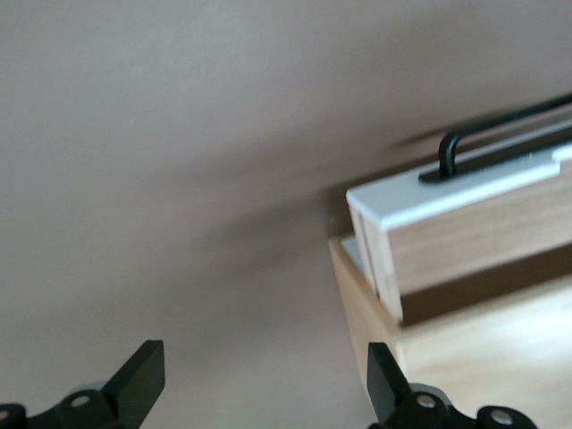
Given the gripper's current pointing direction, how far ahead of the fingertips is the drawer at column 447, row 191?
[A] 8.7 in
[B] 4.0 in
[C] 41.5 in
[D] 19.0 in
B

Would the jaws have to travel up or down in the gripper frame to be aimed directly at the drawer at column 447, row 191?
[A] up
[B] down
A

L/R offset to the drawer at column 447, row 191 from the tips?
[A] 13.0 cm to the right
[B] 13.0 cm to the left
A

